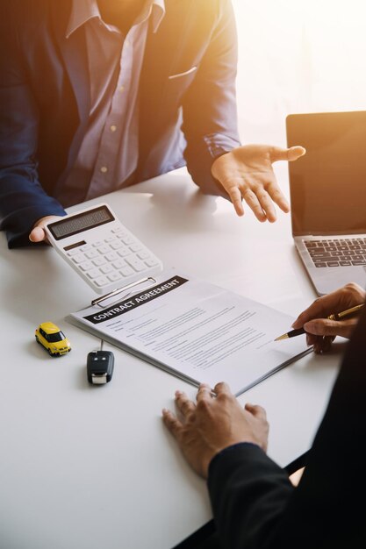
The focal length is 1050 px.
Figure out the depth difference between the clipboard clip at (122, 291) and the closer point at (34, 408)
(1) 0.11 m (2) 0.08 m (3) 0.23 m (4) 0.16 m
(3) 0.23 m
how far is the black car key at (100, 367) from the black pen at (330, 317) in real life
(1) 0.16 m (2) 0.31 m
(2) 0.31 m
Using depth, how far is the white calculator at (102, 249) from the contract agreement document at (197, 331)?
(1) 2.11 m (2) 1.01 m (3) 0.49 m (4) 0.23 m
(4) 0.23 m
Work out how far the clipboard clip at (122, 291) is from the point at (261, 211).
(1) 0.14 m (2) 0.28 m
(2) 0.28 m
